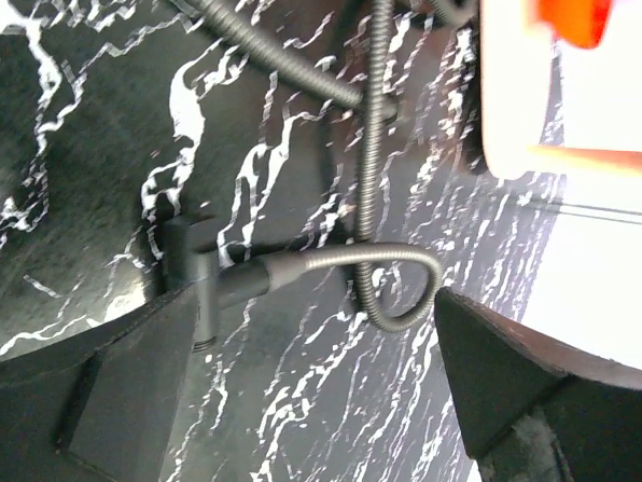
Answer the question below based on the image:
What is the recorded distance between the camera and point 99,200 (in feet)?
0.56

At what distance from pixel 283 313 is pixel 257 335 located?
0.02m

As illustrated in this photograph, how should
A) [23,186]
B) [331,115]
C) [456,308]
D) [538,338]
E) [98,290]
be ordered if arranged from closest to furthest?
[538,338], [456,308], [23,186], [98,290], [331,115]

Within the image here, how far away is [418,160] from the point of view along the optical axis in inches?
14.50

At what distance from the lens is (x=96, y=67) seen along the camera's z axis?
0.523ft

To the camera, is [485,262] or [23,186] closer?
[23,186]

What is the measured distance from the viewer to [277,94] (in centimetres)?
23.1

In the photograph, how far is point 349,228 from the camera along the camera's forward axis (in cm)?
30.8

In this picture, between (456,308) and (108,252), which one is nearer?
(456,308)

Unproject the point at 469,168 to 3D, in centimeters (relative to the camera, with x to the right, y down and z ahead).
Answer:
(16.3, -7.9, 46.0)

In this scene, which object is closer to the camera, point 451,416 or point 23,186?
point 23,186

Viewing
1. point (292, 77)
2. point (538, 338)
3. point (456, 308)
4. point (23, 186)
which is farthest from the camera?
point (292, 77)

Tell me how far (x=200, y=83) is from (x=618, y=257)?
94.4 cm

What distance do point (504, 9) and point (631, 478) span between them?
0.43 m

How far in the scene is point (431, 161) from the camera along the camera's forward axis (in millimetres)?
386

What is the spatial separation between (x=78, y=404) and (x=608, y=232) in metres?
1.05

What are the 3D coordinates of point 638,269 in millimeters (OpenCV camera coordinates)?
(630, 56, 824)

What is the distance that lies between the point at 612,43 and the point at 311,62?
0.60m

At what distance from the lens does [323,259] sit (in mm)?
264

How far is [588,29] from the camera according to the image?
40.2cm

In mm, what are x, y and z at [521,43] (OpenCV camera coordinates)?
(209, -205, 432)

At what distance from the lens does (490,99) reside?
41.5 centimetres

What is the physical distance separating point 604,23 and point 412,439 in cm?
50.1
